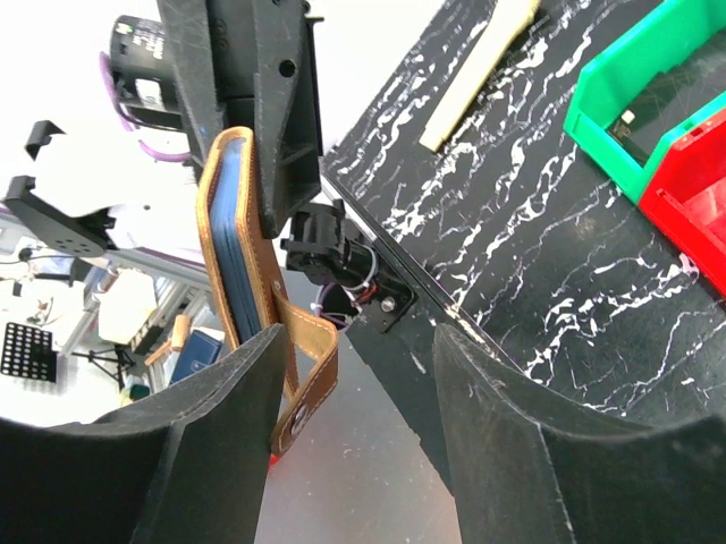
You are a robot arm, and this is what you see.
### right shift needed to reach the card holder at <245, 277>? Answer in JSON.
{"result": false}

